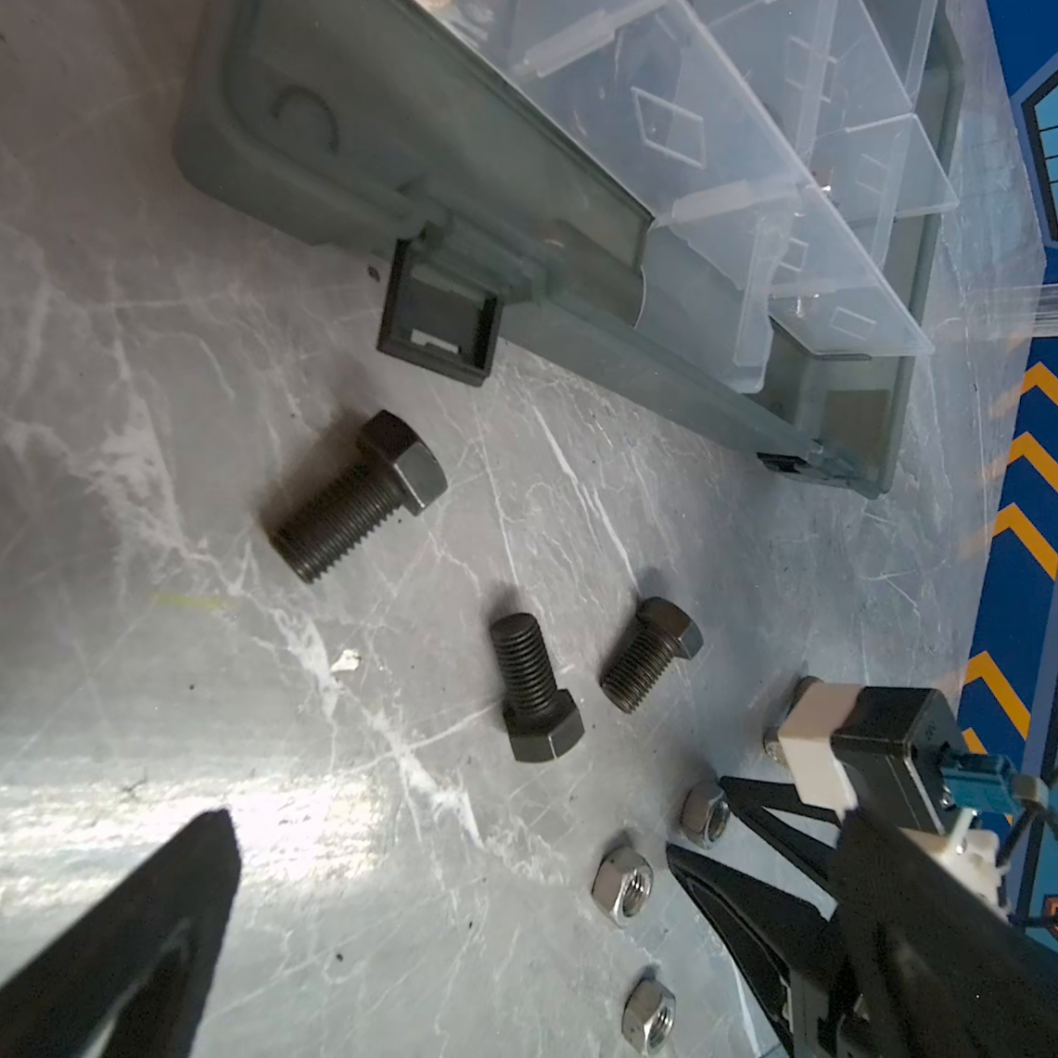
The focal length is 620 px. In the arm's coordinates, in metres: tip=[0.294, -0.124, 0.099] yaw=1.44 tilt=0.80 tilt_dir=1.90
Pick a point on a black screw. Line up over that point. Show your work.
Black screw: at (397, 476)
Going straight down, the gripper lands at: (294, 668)
Offset right in the image: about 0.017 m
Offset up in the image: about 0.047 m
Image right, in the arm's axes = (cos(yaw), sin(yaw)) = (cos(1.44), sin(1.44)) = (0.130, 0.991)
Image up, in the arm's axes = (-sin(yaw), cos(yaw)) = (-0.991, 0.130)
Move = offset right * image right + offset up * image up = 0.017 * (0.130, 0.991) + 0.047 * (-0.991, 0.130) = (-0.044, 0.023) m
Target = tip + move = (0.294, -0.124) + (-0.044, 0.023) = (0.250, -0.101) m
Length of the move = sqrt((-0.044)^2 + 0.023^2) = 0.050 m
Lined up before the move (within 0.02 m)? 0.050 >= 0.02, so no
